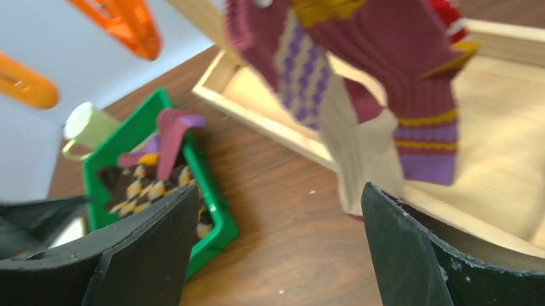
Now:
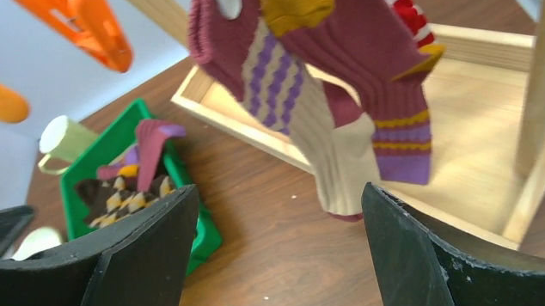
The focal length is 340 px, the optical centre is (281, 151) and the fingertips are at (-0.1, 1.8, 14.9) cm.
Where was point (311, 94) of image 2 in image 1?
[336, 89]
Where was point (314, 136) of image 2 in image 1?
[339, 132]
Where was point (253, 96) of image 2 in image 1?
[286, 88]
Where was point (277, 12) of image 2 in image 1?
[306, 2]
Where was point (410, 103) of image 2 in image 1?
[438, 102]
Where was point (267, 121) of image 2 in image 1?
[299, 115]
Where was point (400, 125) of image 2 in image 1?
[426, 123]
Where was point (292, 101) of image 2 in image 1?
[320, 95]
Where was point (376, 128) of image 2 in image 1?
[399, 126]
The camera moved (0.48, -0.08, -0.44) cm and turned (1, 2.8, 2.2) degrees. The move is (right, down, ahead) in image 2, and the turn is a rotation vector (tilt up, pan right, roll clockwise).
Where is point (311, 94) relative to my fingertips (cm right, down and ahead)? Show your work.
In image 1: (336, 89)
Lens distortion: small
Corrected for the turn = (336, 89) rotated by (-1, -2.8, -2.2) degrees = (317, 94)
Parallax in x = 317 − 311 = 6 px, too small to triangulate
Depth by eye ≈ 24.5 cm
Right of the camera = (x − centre x) × depth ÷ focal length = (311 − 281) × 24.5 ÷ 340 = 2.2 cm
Down from the camera = (y − centre y) × depth ÷ focal length = (94 − 151) × 24.5 ÷ 340 = -4.1 cm
Offset = (right, down, depth) − fingertips = (2.2, -4.1, 24.5) − (-0.1, 1.8, 14.9) = (2.3, -5.9, 9.6) cm
Is that point where the fingertips would close? no
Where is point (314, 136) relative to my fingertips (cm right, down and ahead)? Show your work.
In image 1: (339, 132)
Lens distortion: small
Corrected for the turn = (339, 132) rotated by (-1, -2.8, -2.2) degrees = (321, 136)
Parallax in x = 321 − 314 = 7 px, too small to triangulate
Depth by eye ≈ 27.0 cm
Right of the camera = (x − centre x) × depth ÷ focal length = (314 − 281) × 27.0 ÷ 340 = 2.6 cm
Down from the camera = (y − centre y) × depth ÷ focal length = (136 − 151) × 27.0 ÷ 340 = -1.2 cm
Offset = (right, down, depth) − fingertips = (2.6, -1.2, 27.0) − (-0.1, 1.8, 14.9) = (2.7, -3.0, 12.1) cm
Is that point where the fingertips would close? no
